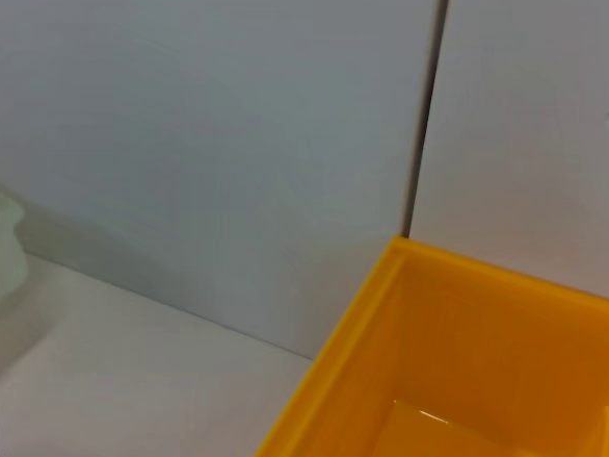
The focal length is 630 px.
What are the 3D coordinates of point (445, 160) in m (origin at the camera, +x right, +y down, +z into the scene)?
(0.067, -0.032, 0.296)

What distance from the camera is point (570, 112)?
259mm

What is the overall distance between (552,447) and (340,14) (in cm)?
26.0

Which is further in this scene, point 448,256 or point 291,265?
point 291,265

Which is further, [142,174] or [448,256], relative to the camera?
[142,174]

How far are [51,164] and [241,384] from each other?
0.193m

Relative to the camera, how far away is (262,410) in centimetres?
38.5

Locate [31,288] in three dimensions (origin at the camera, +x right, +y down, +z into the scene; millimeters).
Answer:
(-199, 44, 469)

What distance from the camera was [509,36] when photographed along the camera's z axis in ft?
0.826

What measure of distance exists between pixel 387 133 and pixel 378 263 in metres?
0.065

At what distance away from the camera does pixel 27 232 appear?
0.487 meters

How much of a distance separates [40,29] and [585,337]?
0.334m

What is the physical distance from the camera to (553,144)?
0.884ft

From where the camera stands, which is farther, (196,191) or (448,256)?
(196,191)

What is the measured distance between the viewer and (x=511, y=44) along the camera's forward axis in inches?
9.97

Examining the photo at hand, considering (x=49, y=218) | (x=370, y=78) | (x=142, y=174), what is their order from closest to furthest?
1. (x=370, y=78)
2. (x=142, y=174)
3. (x=49, y=218)

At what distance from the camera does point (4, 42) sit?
1.252 feet

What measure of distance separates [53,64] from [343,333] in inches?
9.25

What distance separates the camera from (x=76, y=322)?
0.443 metres

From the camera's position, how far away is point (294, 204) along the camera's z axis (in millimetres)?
348

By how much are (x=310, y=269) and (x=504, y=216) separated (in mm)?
121

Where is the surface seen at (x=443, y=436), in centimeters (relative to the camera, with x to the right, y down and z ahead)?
(8.2, 12.3, 37.2)

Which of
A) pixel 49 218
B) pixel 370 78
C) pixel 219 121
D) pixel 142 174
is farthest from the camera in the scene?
pixel 49 218
